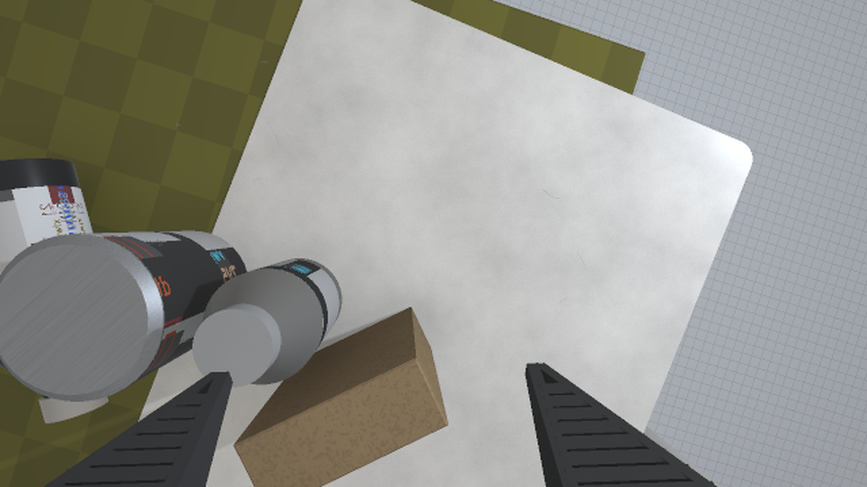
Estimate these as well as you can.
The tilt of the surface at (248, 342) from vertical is 90°.
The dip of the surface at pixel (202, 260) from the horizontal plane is 90°.
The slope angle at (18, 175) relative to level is 39°.
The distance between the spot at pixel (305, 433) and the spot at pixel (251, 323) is 0.05 m.
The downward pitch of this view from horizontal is 86°.
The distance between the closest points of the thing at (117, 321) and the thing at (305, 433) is 0.05 m.
